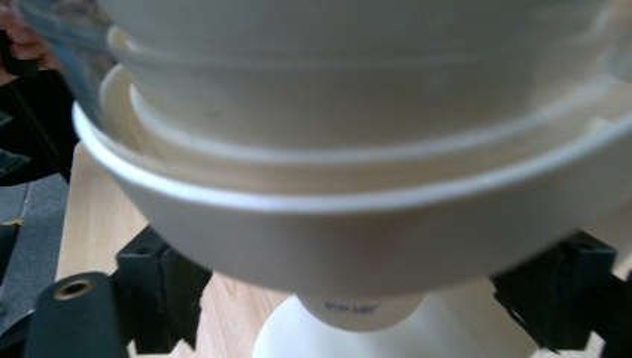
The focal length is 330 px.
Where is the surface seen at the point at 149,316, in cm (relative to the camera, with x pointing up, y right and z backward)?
(-2.9, -3.5, -6.7)

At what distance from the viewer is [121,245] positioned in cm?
27.0

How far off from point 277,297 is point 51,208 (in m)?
1.61

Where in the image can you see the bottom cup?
[358,252]

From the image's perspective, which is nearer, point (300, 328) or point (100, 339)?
point (100, 339)

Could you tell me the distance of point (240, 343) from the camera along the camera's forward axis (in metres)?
0.20

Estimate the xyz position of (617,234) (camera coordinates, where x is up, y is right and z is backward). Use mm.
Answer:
(-40, 215, -229)

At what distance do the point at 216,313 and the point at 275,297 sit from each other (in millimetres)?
40

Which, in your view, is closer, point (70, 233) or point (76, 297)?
point (76, 297)

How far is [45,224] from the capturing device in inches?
51.97

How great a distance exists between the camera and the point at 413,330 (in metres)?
0.18

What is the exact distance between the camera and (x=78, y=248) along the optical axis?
27.5 cm

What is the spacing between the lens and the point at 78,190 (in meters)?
0.33

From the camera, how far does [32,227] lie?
1.31 meters

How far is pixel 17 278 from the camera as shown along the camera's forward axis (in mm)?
1134

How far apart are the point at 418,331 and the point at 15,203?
6.153 ft

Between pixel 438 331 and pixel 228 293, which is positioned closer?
pixel 438 331

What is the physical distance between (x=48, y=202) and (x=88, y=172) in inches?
56.10
